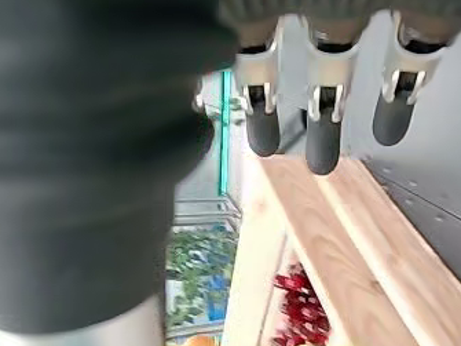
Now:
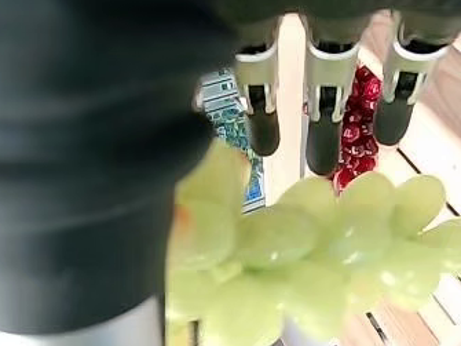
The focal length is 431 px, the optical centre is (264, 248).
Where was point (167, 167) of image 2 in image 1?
on the gripper
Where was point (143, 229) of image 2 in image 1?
on the gripper
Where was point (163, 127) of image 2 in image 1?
on the gripper
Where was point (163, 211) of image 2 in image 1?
on the gripper
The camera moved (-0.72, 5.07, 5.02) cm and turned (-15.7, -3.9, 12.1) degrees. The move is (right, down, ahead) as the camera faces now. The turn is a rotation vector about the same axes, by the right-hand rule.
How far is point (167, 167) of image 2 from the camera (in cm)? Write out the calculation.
Same point in image 1: it moves with the camera, so can't triangulate
Depth by eye ≈ 5.6 cm
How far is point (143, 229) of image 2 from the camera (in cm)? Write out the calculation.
Same point in image 1: it moves with the camera, so can't triangulate
Depth by eye ≈ 6.0 cm
